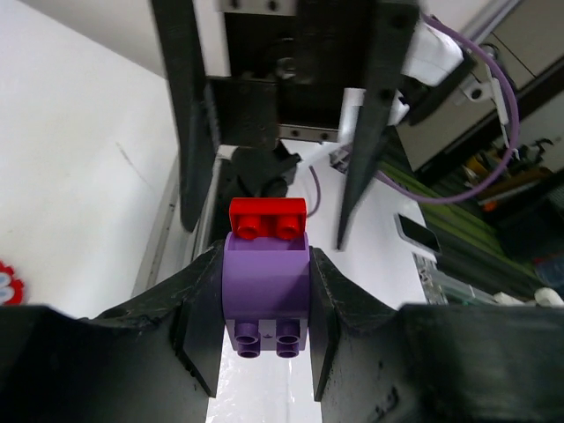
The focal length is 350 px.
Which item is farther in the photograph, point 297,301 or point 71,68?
point 71,68

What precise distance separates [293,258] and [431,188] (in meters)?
4.045

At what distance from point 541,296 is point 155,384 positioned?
1.052m

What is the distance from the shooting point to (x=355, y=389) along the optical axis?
0.206ft

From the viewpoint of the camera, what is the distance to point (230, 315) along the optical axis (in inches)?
4.94

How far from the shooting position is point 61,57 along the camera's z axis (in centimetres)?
53.7

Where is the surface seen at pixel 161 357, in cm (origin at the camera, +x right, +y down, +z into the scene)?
(-2.3, 2.8, 6.7)

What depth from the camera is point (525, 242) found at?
3894mm

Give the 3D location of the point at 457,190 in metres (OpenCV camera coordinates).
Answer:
(2.188, -0.298, 4.282)

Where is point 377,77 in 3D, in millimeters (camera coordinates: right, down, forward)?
(46, -66, 165)

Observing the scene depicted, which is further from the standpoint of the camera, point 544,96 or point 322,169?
point 544,96

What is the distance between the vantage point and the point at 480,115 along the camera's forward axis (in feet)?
10.788

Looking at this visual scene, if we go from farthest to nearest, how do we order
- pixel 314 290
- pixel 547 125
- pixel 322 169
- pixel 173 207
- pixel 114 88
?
1. pixel 547 125
2. pixel 322 169
3. pixel 114 88
4. pixel 173 207
5. pixel 314 290

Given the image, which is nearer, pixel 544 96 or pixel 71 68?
pixel 71 68

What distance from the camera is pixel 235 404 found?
0.391 m

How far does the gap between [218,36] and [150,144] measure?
0.262 meters

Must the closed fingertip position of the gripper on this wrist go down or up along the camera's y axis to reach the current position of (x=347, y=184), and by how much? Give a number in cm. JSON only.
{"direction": "up", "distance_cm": 3.2}

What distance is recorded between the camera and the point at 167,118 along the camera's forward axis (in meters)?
0.599

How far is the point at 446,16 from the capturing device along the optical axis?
0.612 metres

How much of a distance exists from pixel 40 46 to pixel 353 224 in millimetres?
635

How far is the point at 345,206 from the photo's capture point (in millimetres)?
179

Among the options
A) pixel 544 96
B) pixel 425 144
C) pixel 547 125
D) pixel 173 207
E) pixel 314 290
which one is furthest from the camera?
pixel 547 125

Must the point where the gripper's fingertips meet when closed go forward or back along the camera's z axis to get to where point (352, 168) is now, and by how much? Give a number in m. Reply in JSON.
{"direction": "forward", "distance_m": 0.026}

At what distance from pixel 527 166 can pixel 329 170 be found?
477.1 cm

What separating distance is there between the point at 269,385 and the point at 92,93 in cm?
49.9

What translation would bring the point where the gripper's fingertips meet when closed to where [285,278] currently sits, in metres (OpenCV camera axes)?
(0.007, 0.007, -0.022)

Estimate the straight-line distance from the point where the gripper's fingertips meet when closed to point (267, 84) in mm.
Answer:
105
